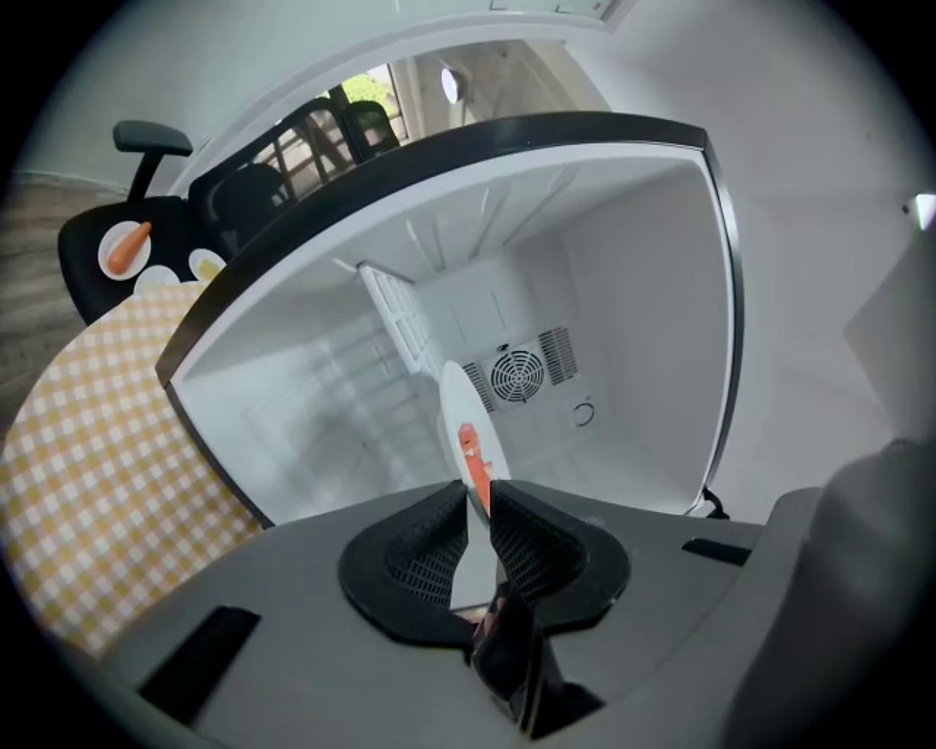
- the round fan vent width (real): 81 mm.
